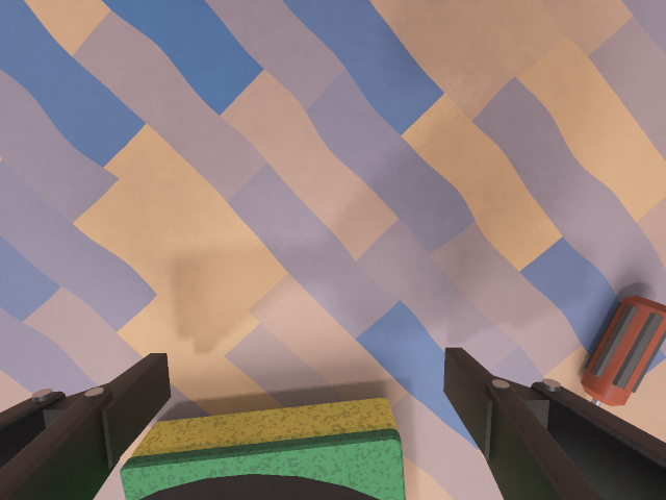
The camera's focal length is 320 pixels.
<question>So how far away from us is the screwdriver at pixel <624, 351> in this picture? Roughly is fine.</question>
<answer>6 inches</answer>
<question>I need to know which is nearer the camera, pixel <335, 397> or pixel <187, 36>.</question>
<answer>pixel <187, 36></answer>
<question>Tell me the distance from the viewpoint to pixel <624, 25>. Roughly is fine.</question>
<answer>5 inches</answer>
